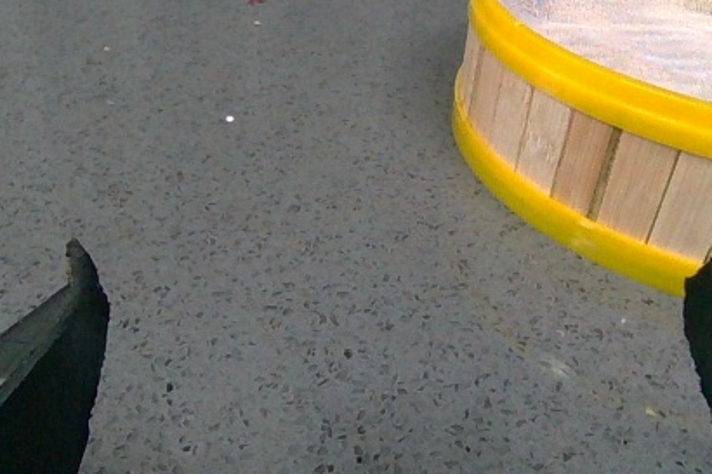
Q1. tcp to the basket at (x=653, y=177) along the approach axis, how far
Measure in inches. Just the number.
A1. 4.3

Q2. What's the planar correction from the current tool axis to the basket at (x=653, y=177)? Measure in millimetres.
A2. right by 95 and down by 47

